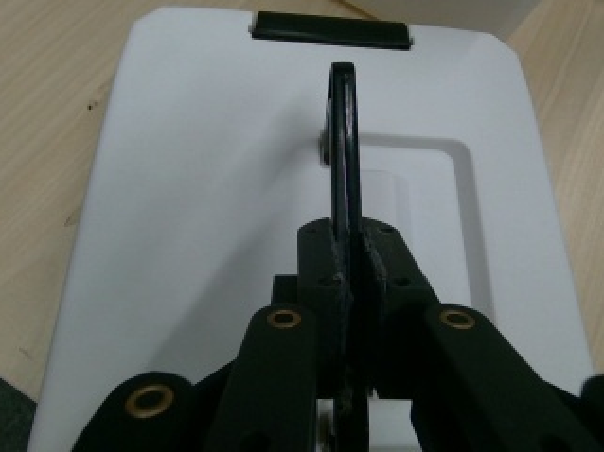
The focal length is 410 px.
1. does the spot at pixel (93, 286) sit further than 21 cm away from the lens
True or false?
false
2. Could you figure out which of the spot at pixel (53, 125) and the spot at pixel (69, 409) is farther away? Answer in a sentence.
The spot at pixel (53, 125) is the farther one.
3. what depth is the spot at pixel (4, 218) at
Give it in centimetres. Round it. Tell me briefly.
19 cm.
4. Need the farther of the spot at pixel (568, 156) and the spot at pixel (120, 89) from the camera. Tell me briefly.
The spot at pixel (568, 156), I'd say.
